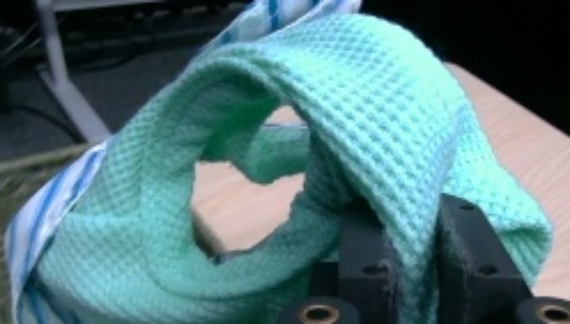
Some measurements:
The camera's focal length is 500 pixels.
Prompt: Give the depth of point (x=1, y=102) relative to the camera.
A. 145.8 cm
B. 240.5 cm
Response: A

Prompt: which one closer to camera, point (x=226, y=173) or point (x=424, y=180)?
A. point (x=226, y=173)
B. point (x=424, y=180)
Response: B

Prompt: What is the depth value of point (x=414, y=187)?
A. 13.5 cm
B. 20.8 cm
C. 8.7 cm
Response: C

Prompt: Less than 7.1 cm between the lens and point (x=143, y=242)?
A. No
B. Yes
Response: A

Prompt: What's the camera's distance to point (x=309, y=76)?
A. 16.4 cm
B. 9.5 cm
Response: B

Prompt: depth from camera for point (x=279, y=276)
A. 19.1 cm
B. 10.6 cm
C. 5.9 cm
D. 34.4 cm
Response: B

